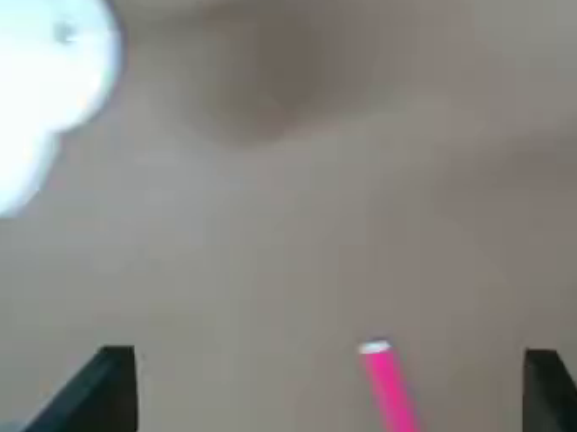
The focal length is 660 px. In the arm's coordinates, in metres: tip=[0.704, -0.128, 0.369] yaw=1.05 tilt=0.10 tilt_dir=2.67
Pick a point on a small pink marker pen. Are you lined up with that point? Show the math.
Small pink marker pen: at (397, 420)
Spot straight below the gripper: (369, 198)
Offset right in the picture ≈ 0.021 m
Offset up in the picture ≈ -0.181 m
Picture right, in the arm's axes = (cos(yaw), sin(yaw)) = (cos(1.05), sin(1.05)) = (0.498, 0.867)
Picture up, in the arm's axes = (-sin(yaw), cos(yaw)) = (-0.867, 0.498)
Move = offset right * picture right + offset up * picture up = 0.021 * (0.498, 0.867) + (-0.181) * (-0.867, 0.498) = (0.167, -0.072) m
Target = tip + move = (0.704, -0.128) + (0.167, -0.072) = (0.871, -0.200) m
Length of the move = sqrt(0.167^2 + (-0.072)^2) = 0.182 m
Lined up (within 0.02 m)? 0.182 >= 0.02, so no
